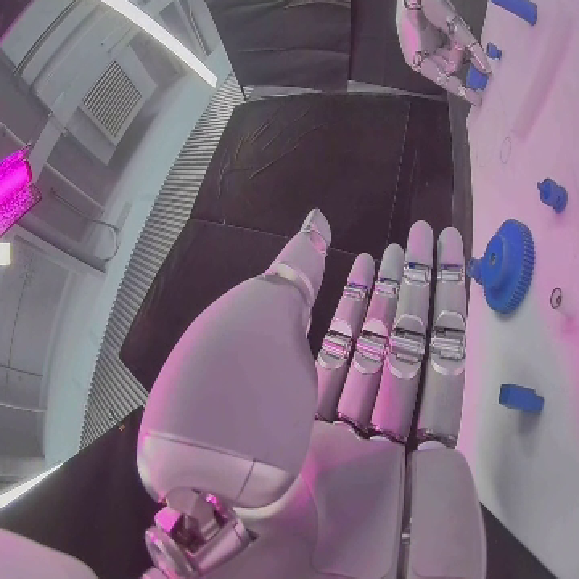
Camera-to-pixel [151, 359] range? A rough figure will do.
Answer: I'd say 970mm.
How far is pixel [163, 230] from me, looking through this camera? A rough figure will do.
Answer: Close to 1231mm.
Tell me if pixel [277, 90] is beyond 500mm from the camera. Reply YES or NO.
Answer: YES
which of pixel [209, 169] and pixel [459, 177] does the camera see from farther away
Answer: The more distant is pixel [209, 169].
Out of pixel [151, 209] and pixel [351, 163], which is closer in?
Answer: Pretty sure it's pixel [351, 163].
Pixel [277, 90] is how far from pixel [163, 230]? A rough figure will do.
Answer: Somewhere around 996mm.
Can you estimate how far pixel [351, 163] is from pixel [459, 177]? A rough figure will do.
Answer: About 638mm, straight-line.
